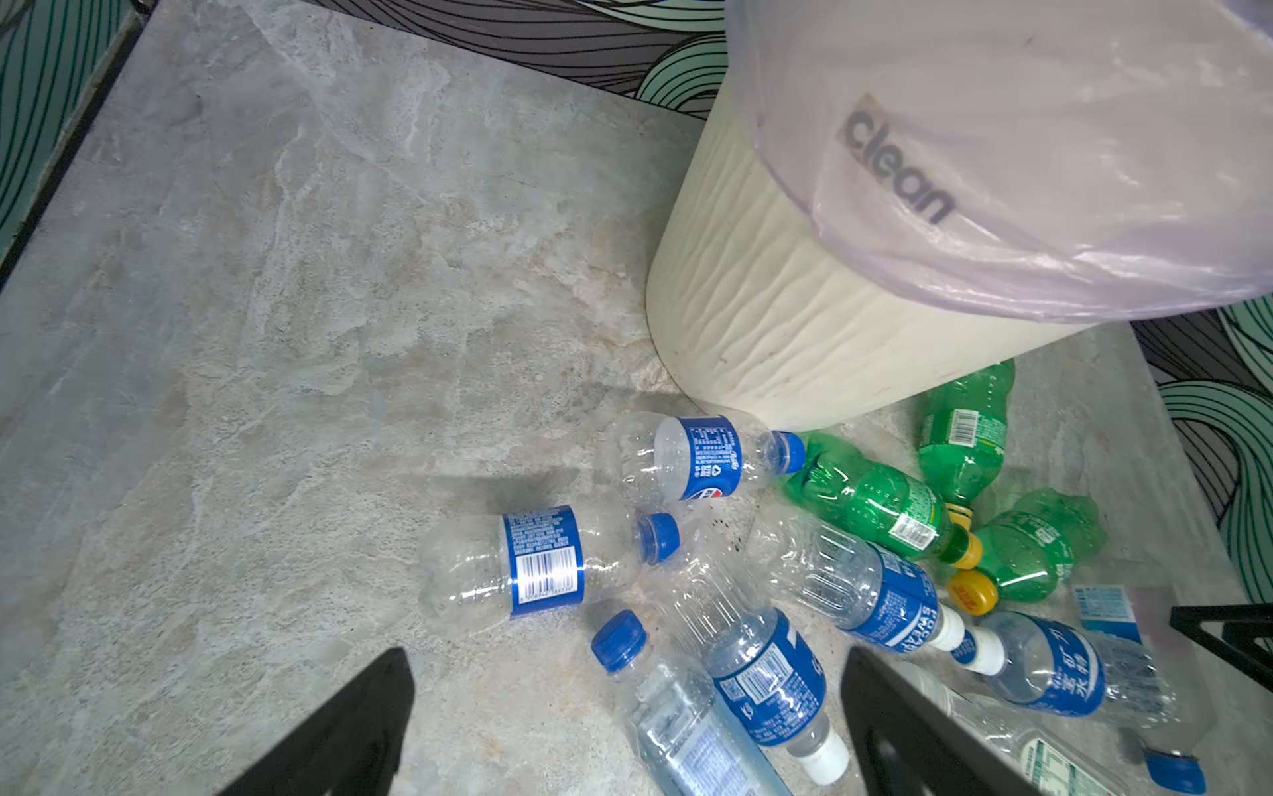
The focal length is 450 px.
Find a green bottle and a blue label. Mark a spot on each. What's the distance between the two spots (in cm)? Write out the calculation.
Green bottle: at (864, 495), depth ≈ 33.1 cm
Blue label: at (776, 692), depth ≈ 26.1 cm
Offset across the image ≈ 13.0 cm
Depth offset = 33.1 - 26.1 = 7.0 cm
Distance = sqrt(offset across the image^2 + depth offset^2) = sqrt(13.0^2 + 7.0^2) = 14.8 cm
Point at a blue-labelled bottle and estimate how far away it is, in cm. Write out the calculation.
Position in the image: (696, 750)
Edge pixels: (635, 752), (718, 694)
Apparent span = sqrt((718 - 635)^2 + (752 - 694)^2) = 101 px
Actual span ≈ 5.5 cm
Depth = focal length * actual span / apparent span = 450 * 5.5 / 101 = 24.5 cm
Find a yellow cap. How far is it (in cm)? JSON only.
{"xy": [970, 590], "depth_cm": 35.0}
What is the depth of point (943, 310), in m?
0.191
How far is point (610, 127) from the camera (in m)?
0.453
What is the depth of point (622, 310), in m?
0.387
